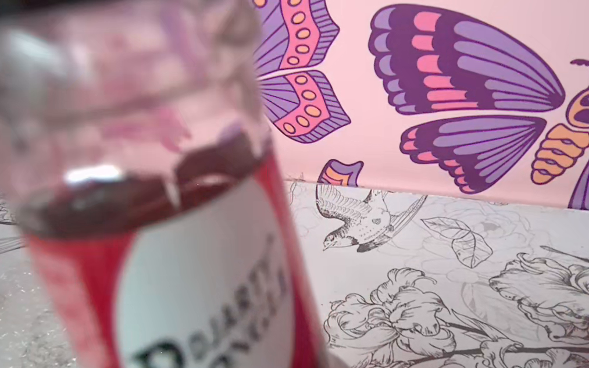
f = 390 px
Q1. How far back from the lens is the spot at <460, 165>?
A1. roughly 14.9 in

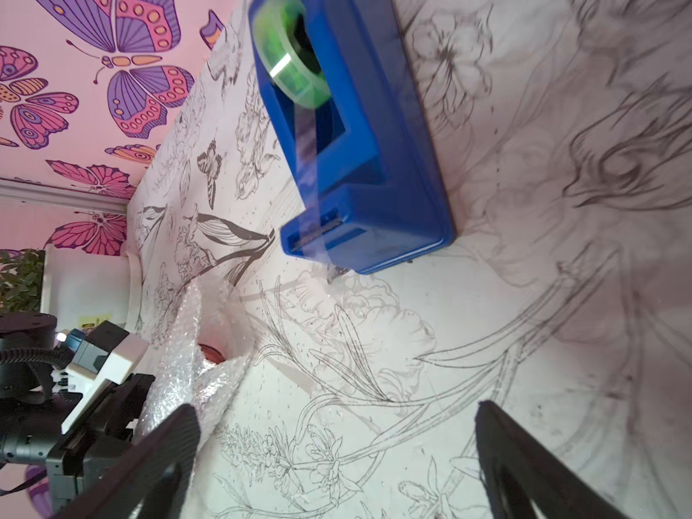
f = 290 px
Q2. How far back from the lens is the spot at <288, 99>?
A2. roughly 5.7 in

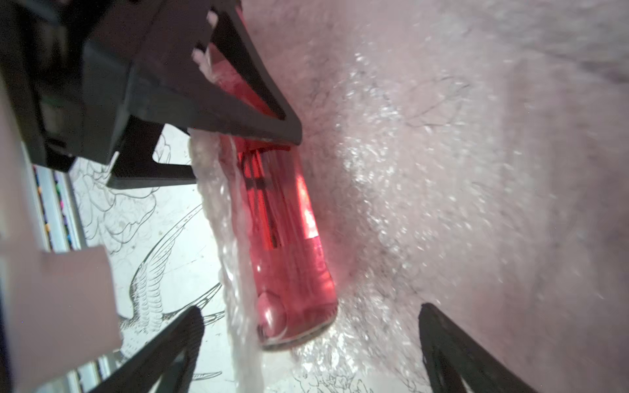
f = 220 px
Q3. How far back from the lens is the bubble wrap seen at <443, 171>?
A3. roughly 5.4 in

